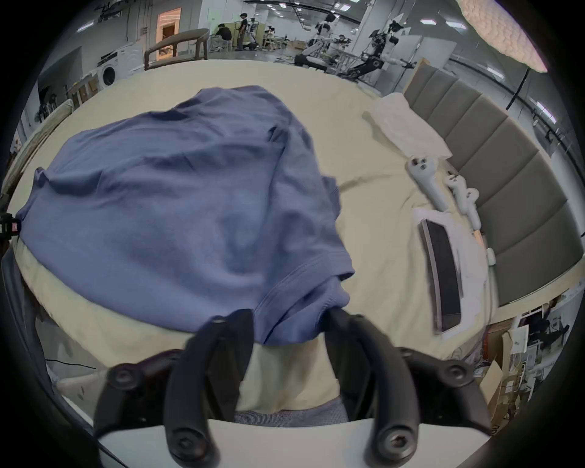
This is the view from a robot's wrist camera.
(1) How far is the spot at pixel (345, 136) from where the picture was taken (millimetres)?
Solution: Around 280mm.
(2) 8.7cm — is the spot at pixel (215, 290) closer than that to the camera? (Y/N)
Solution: N.
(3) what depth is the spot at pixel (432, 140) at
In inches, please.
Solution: Around 13.1in.
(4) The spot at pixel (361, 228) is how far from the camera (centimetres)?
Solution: Around 18.5cm.
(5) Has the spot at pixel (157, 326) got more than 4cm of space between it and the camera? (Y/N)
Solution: Y.
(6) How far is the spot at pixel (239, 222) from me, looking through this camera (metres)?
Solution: Around 0.198m.
